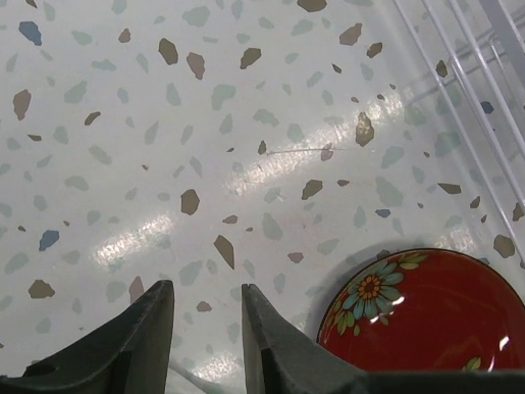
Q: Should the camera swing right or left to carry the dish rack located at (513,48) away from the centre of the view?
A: left
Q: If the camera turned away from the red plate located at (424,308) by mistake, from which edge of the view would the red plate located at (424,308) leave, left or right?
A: right
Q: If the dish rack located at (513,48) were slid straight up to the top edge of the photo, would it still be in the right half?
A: yes
